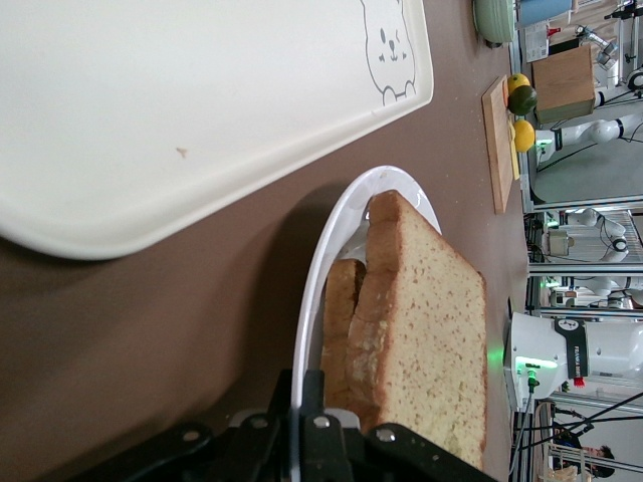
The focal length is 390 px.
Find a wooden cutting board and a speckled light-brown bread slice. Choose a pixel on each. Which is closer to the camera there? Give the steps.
Wooden cutting board: pixel (498, 119), depth: about 78.9 cm
Speckled light-brown bread slice: pixel (416, 351), depth: about 17.7 cm
Depths: 17.7 < 78.9
Answer: speckled light-brown bread slice
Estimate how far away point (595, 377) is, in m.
0.772
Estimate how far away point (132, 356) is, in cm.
11.6
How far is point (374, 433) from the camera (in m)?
0.110
